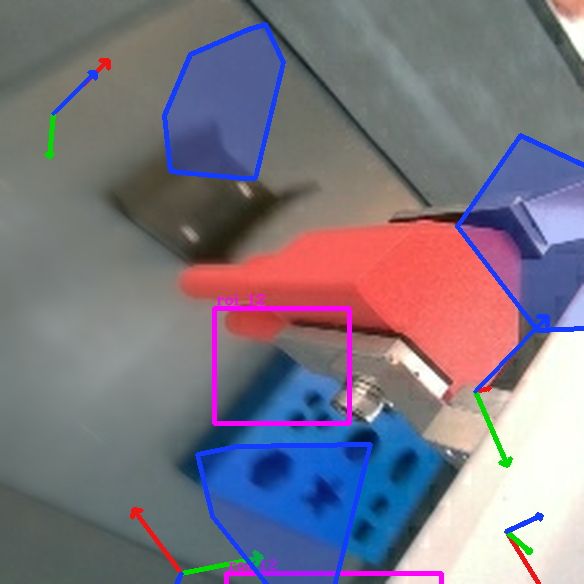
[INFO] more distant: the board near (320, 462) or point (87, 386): The board near (320, 462).
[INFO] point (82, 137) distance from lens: 408 mm.
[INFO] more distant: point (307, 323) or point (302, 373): Point (302, 373).
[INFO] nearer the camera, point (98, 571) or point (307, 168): Point (98, 571).
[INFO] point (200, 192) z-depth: 456 mm.
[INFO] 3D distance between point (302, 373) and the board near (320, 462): 107 mm.
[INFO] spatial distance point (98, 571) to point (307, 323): 404 mm.
